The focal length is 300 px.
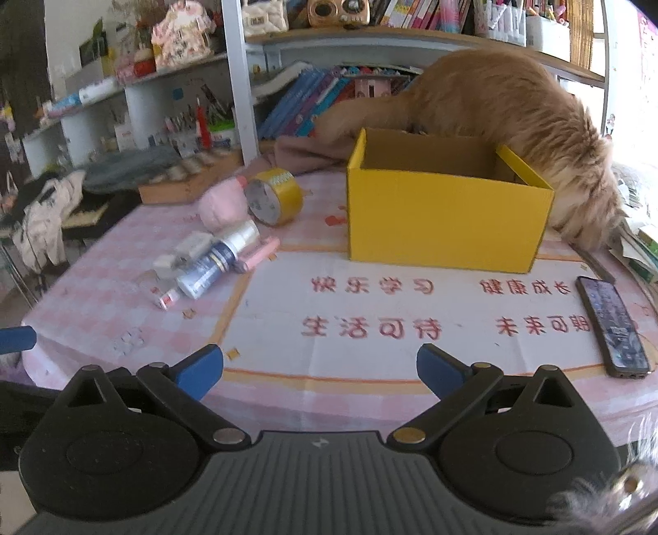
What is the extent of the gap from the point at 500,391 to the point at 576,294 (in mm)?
360

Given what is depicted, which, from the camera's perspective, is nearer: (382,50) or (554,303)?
(554,303)

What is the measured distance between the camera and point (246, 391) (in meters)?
0.243

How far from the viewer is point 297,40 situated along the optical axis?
61.0 cm

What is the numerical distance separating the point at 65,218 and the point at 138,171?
25.0 centimetres

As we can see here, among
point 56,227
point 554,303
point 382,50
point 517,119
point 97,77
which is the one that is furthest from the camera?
point 97,77

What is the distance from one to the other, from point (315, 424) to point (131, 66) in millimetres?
1029

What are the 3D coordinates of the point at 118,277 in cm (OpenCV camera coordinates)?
(-29.6, 0.5, 38.9)

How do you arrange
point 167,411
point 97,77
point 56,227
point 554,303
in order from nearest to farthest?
point 167,411 → point 554,303 → point 56,227 → point 97,77

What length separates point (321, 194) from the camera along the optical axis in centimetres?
54.6

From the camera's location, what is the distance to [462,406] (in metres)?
0.064

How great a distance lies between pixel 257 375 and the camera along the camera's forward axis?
25.5 centimetres

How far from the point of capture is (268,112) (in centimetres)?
74.9

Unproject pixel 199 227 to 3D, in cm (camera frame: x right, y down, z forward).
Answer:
(-19.8, -7.7, 48.6)

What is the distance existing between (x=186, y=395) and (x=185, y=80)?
46.02 inches

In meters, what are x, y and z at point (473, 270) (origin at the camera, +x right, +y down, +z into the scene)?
(0.194, -0.004, 0.348)

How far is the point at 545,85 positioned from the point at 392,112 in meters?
0.303

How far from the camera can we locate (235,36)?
53.2cm

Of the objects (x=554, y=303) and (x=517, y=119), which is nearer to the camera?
(x=554, y=303)

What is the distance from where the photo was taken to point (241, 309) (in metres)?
0.323

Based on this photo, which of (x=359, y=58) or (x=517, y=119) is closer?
(x=517, y=119)

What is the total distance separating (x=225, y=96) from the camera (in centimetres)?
87.9

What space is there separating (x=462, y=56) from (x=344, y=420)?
23.20 inches
